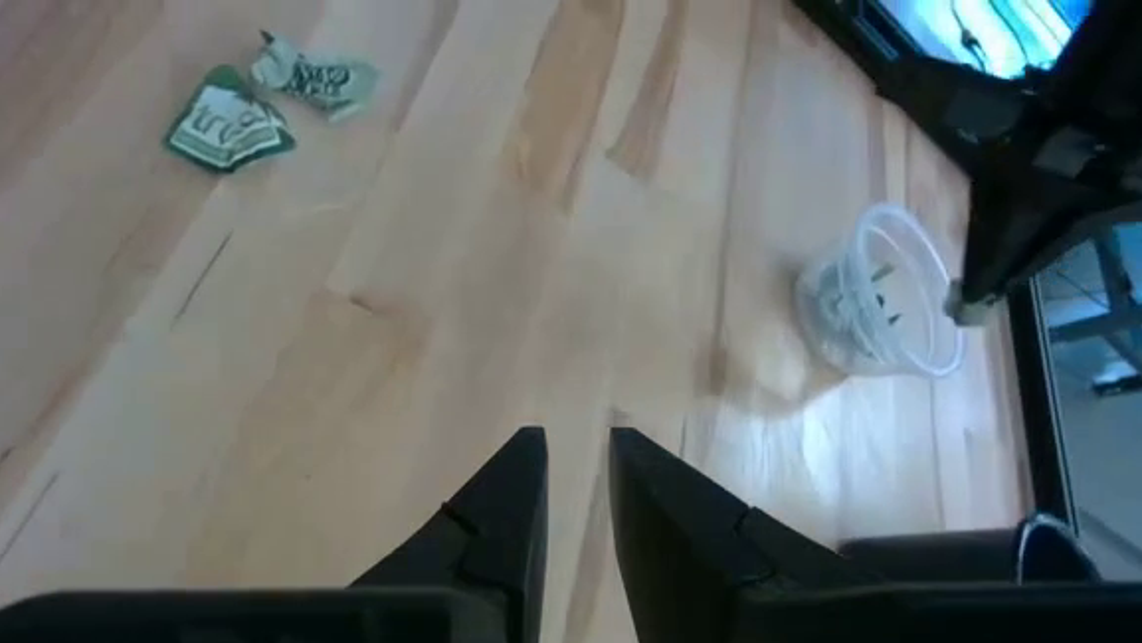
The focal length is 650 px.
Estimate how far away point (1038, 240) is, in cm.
29.5
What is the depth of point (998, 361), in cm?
52.7
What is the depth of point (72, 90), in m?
0.200
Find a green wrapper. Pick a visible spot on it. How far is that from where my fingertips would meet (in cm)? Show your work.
Where the fingertips would meet: pixel (593, 463), depth ~ 10.9 cm
Green wrapper: pixel (228, 131), depth ~ 21.6 cm
Ahead = object depth - fingertip depth = 21.6 - 10.9 = 10.7 cm
Right of the fingertips ~ -11.3 cm
Down from the fingertips ~ -9.3 cm
Total distance = sqrt(ahead**2 + right**2 + down**2) = sqrt(10.7**2 + (-11.3)**2 + (-9.3)**2) = 18.1 cm
